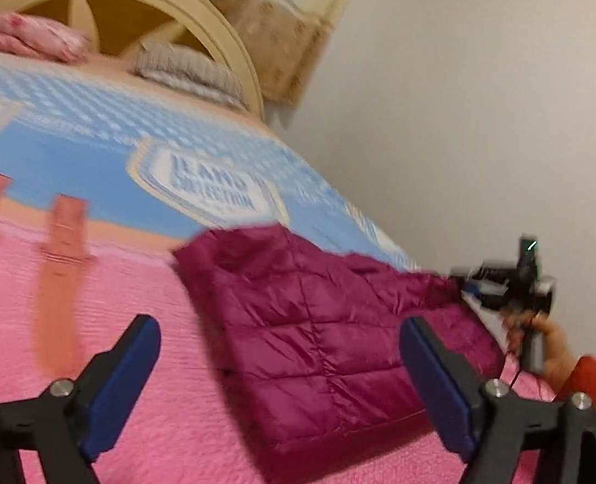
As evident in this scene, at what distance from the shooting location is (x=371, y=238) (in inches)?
32.77

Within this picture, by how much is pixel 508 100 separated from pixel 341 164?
122.3 cm

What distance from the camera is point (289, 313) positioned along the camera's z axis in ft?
1.039

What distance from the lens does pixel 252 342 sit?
0.905ft

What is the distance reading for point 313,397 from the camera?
247 millimetres

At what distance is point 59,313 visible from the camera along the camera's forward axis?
0.217 m

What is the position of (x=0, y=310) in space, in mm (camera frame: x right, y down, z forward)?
(-227, 57, 179)

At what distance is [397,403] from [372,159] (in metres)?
1.963

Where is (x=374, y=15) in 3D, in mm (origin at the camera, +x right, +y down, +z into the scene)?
(555, -1536, 1878)

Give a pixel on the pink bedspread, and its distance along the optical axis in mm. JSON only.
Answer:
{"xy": [11, 352], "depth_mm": 161}

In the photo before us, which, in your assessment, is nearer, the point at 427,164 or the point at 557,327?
the point at 557,327

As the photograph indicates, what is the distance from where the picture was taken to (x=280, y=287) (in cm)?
34.1

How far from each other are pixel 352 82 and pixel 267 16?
773mm

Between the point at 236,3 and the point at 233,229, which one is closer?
the point at 233,229

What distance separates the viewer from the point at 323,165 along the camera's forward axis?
2410mm

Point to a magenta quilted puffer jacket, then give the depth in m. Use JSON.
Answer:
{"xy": [314, 347], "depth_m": 0.291}

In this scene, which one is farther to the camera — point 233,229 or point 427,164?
point 427,164

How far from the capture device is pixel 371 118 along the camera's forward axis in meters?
2.108

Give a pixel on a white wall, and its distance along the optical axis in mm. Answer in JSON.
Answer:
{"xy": [534, 100], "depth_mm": 1256}

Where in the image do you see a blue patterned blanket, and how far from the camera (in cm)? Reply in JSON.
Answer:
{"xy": [67, 139], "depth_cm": 46.7}

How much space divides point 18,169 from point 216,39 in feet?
5.194
